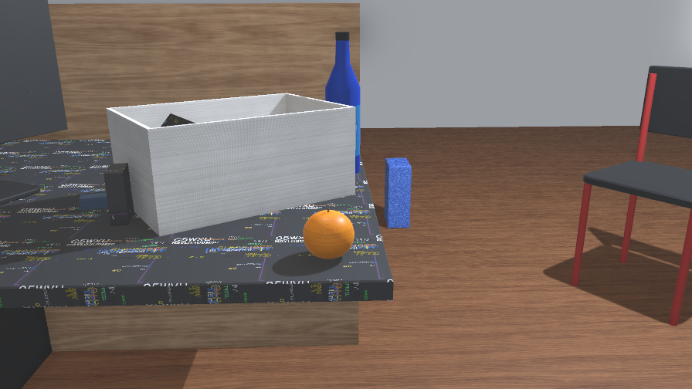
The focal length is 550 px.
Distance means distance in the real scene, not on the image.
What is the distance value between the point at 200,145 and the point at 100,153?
683 mm

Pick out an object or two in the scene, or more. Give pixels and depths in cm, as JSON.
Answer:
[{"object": "box", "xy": [119, 194], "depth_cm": 89.1}, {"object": "block", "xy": [93, 201], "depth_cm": 98.3}]

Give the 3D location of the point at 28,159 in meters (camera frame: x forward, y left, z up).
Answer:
(1.350, 0.781, 0.087)

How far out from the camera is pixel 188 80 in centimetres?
153.9

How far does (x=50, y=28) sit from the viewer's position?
1156mm

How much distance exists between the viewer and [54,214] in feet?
3.142

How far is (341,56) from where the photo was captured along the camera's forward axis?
1.147 meters

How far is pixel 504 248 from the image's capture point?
257.7 centimetres

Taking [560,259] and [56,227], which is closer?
[56,227]

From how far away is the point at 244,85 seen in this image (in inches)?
60.96

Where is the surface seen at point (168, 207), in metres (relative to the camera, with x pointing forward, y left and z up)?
(0.856, 0.277, -0.020)

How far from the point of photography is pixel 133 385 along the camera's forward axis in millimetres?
1613

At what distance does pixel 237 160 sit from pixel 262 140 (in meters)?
0.056

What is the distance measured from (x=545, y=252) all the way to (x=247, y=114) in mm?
1825

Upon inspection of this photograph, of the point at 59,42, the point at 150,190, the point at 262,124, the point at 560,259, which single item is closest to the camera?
the point at 150,190

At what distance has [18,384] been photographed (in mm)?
1589

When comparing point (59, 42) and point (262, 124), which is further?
point (59, 42)

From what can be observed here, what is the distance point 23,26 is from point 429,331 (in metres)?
1.469
